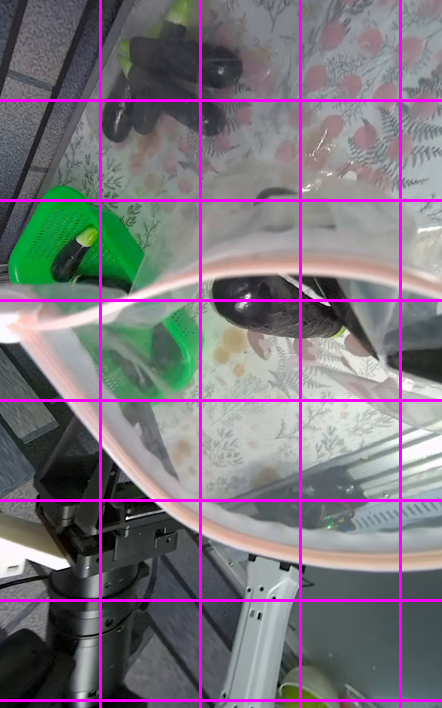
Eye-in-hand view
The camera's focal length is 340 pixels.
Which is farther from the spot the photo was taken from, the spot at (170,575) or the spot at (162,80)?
spot at (170,575)

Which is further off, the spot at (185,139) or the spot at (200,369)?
spot at (200,369)

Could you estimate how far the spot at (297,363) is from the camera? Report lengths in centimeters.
53.2

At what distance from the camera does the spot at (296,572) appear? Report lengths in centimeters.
46.5

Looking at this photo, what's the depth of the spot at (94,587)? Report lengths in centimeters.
22.3

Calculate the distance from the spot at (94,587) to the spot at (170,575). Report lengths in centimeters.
57.6

